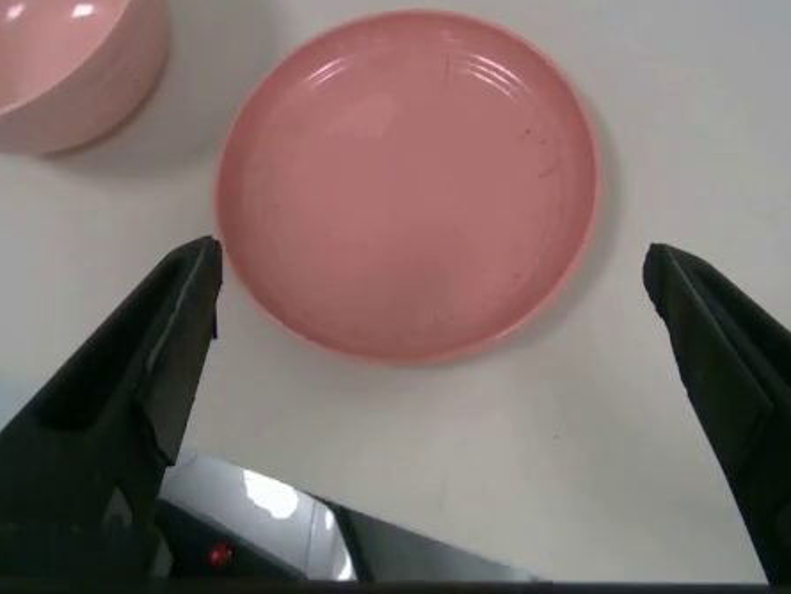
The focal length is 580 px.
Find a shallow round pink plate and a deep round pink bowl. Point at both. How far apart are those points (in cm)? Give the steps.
Shallow round pink plate: pixel (409, 180), depth ≈ 29.7 cm
Deep round pink bowl: pixel (2, 43), depth ≈ 31.9 cm
Gap in the image plane ≈ 23.9 cm
Depth gap = 31.9 − 29.7 = 2.2 cm
Distance = √(gap in the image plane² + depth gap²) = √(23.9² + 2.2²) = 24.0 cm
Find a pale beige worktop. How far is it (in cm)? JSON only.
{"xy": [752, 98], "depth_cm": 29.3}
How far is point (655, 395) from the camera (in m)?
0.246
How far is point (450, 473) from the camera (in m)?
0.243
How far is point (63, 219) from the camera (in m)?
0.306
